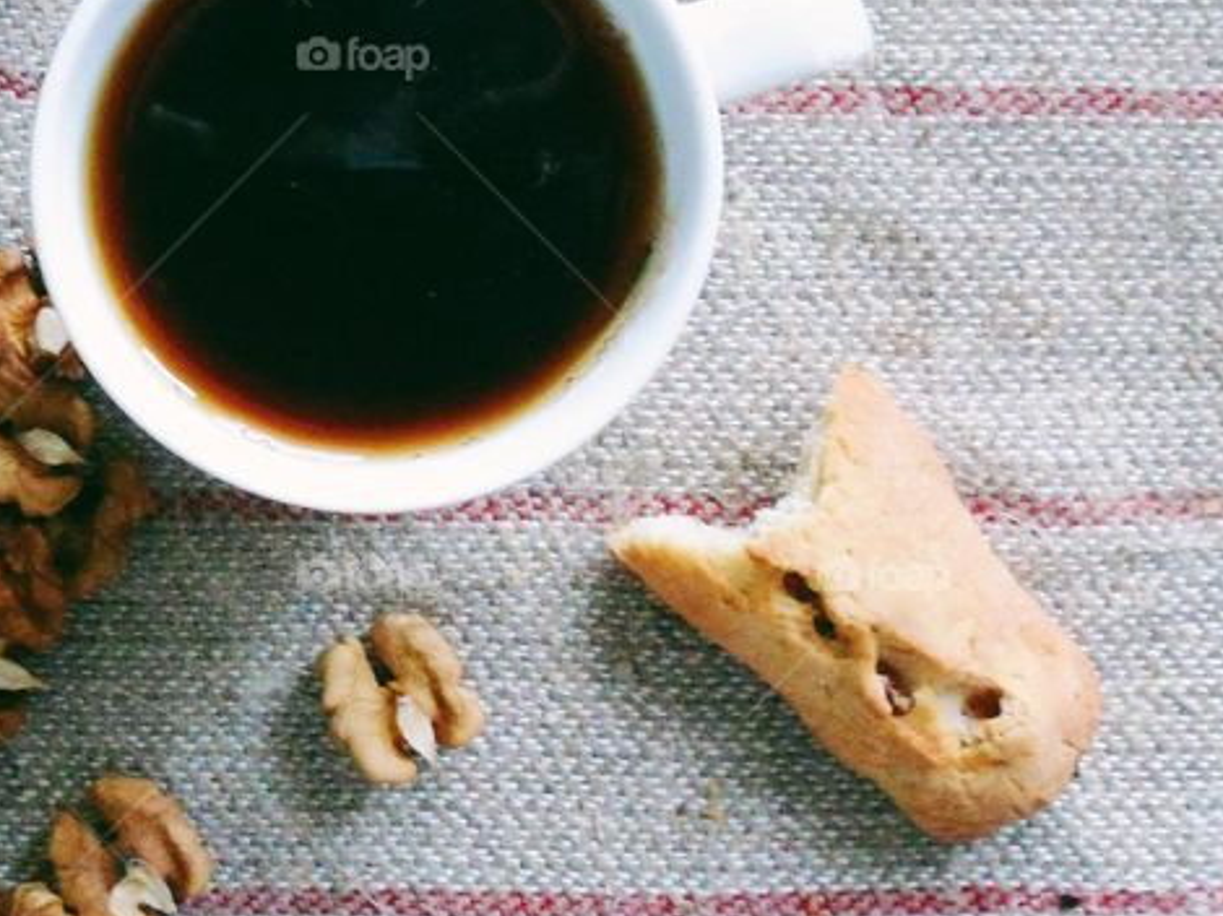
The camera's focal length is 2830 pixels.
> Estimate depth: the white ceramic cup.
0.355 m
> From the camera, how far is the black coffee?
0.362 m
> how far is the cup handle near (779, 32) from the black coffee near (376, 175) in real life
0.054 m
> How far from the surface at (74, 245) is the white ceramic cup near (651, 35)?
0.078 m
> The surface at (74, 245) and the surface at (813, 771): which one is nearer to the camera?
the surface at (74, 245)
